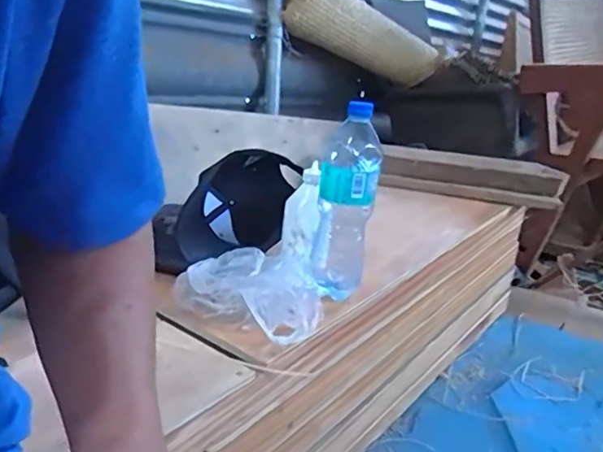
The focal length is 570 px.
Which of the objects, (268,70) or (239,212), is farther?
(268,70)

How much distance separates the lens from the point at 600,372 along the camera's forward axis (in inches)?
50.42

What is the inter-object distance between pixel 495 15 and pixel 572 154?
1.079 metres

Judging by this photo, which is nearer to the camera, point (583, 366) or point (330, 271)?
point (330, 271)

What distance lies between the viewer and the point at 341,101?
1.976 meters

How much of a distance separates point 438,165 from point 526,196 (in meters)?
0.224

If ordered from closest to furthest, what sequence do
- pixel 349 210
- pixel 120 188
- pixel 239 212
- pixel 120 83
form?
1. pixel 120 83
2. pixel 120 188
3. pixel 349 210
4. pixel 239 212

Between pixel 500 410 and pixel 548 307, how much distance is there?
2.458 ft

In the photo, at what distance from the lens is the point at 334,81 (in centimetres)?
188.1

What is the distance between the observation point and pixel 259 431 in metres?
0.672

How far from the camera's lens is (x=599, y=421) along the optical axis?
1094mm

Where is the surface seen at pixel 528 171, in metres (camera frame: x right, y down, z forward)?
(0.540, -0.128, 1.386)

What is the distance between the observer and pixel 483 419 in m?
1.065

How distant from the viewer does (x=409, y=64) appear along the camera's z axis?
1.832 meters

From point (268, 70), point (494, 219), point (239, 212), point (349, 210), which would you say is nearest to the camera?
point (349, 210)

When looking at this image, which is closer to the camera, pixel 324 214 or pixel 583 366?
pixel 324 214

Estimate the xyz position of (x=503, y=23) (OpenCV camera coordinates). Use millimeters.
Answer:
(879, -882, 2546)

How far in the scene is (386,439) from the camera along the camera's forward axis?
1005mm

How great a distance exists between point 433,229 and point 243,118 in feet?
1.917

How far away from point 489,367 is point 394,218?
0.440 m

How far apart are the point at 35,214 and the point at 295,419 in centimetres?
52.6

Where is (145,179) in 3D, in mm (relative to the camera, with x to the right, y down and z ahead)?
(-84, -25, 305)

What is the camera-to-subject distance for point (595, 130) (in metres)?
1.640
